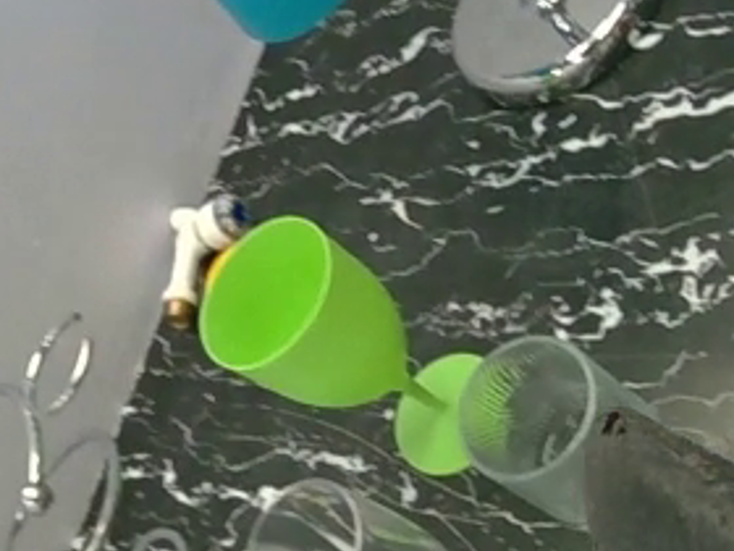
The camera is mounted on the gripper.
Report the depth value at the surface at 698,98. (Unit: inches)
Answer: Depth: 26.1 in.
Work out whether the surface at 672,247 or the surface at 245,124 is the more distant one.
Answer: That's the surface at 245,124.
The surface at 150,6 is how far from the camera (inches)?
Answer: Roughly 34.9 in.
How far does the surface at 454,124 lie from the point of view of this shot (inches)?
Answer: 30.6 in.
Can you tell how far the surface at 415,234 is from the camera (inches)?
Answer: Depth: 29.6 in.
Distance of the surface at 114,142 from the lens (inches)?
Answer: The camera is 33.9 in from the surface at 114,142.
